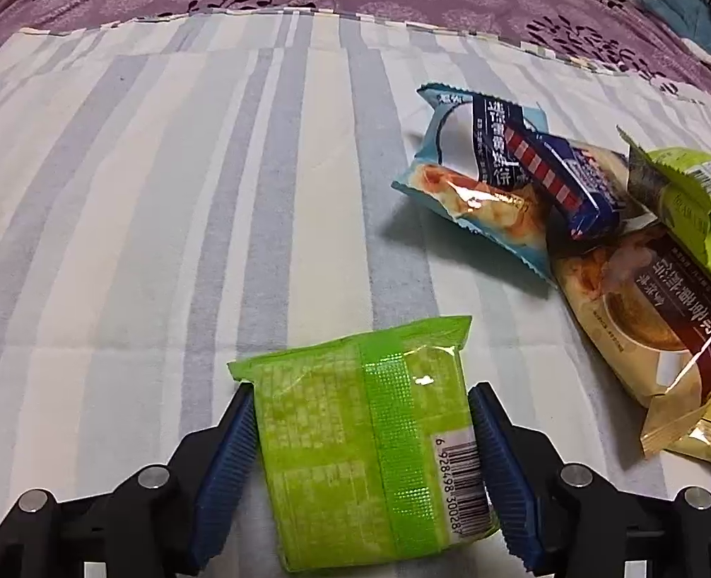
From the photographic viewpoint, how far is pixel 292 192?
199 mm

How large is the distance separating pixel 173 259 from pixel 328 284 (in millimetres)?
67

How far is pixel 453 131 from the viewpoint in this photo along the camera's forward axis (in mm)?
193

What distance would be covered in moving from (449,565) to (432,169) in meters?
0.150

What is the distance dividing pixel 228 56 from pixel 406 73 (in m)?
0.135

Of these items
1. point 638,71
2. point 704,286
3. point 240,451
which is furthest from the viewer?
point 638,71

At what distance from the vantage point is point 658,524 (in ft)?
0.200

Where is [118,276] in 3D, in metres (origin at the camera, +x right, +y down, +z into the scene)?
(-0.100, -0.005, 0.164)

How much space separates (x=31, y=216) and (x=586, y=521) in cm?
25.2

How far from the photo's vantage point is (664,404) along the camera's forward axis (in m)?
0.122

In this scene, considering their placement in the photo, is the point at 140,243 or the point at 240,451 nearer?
the point at 240,451

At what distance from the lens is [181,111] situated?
23.5 centimetres

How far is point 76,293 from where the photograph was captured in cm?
15.7

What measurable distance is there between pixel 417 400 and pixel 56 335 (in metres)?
0.142

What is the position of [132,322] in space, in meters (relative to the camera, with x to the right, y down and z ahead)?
(-0.087, 0.013, 0.153)

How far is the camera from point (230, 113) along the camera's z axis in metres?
0.237

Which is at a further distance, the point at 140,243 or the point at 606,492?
the point at 140,243

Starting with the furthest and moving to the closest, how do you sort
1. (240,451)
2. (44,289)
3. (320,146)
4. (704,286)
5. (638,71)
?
(638,71), (320,146), (44,289), (704,286), (240,451)

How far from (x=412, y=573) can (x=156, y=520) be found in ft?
0.286

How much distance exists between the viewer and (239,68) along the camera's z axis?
0.275 meters

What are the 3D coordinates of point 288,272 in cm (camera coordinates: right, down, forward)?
(-2.6, -0.6, 17.1)

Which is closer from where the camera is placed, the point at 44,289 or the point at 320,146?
the point at 44,289

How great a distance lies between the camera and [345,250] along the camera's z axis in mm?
180
